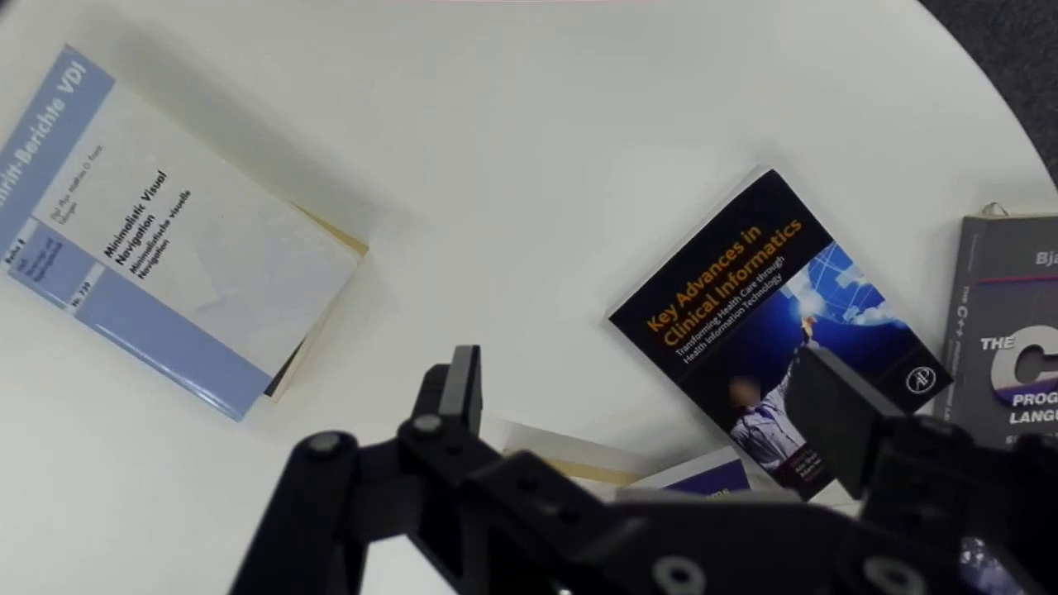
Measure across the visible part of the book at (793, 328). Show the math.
Real size ≈ 15.1 cm
Opposite edges: (702, 408), (860, 271)
Apparent size = √((860 − 702)² + (408 − 271)²) = 209 px
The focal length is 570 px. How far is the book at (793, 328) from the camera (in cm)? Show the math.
Distance from the camera = focal length × real size ÷ apparent size = 570 × 15.1 ÷ 209 = 41.2 cm
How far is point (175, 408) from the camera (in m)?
0.420
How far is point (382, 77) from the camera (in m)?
0.376
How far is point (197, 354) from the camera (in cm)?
37.6
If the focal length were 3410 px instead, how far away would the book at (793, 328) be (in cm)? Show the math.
Distance from the camera = focal length × real size ÷ apparent size = 3410 × 15.1 ÷ 209 = 246.4 cm
